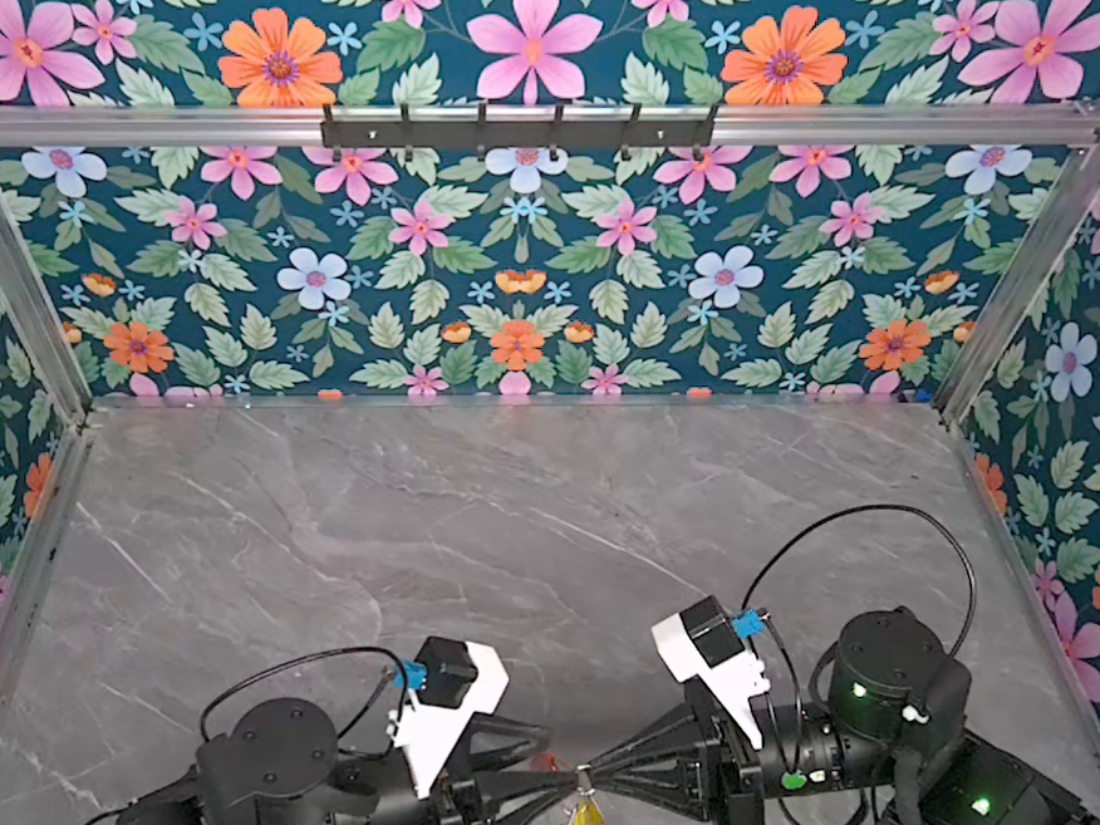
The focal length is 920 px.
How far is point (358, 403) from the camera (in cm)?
125.4
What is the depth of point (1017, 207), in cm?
105.0
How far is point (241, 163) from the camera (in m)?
1.000
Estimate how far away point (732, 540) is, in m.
1.080
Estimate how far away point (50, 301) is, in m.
1.144
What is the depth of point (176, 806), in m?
0.533
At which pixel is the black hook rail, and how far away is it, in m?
(406, 134), 0.937 m
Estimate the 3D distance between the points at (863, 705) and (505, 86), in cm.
69.5
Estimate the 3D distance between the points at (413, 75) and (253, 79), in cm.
16.1
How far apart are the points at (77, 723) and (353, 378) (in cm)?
54.3
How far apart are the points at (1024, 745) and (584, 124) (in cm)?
77.8
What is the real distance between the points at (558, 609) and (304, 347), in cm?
48.2
